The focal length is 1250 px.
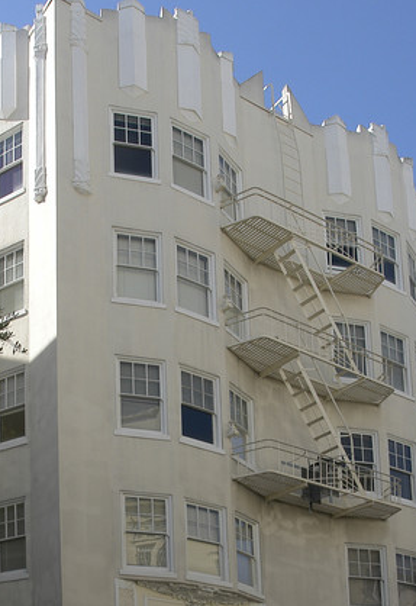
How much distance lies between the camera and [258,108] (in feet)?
104

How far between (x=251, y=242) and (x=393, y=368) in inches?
229

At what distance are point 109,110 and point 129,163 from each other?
122 cm

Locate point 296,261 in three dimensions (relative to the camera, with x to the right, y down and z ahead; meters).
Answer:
(2.13, -0.99, 30.28)

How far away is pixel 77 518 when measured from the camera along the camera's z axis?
23908 mm

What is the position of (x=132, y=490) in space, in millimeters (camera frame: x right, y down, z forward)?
(-1489, 3705, 24655)

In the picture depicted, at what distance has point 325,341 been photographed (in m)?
30.6

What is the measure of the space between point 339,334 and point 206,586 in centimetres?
751

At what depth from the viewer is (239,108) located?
31.1 meters

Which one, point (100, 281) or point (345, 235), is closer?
point (100, 281)

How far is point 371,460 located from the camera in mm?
30423

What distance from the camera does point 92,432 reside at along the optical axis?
81.1ft

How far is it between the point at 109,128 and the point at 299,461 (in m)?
8.72

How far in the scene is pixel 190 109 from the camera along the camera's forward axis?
28540mm

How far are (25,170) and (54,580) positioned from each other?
899cm

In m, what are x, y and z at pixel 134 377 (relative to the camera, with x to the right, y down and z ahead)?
(-1.51, 1.53, 25.67)

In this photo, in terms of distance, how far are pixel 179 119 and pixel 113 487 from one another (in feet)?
28.5

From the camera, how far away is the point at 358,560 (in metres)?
29.5

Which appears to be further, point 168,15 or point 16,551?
point 168,15

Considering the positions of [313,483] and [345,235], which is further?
[345,235]

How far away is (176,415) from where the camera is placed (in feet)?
84.0
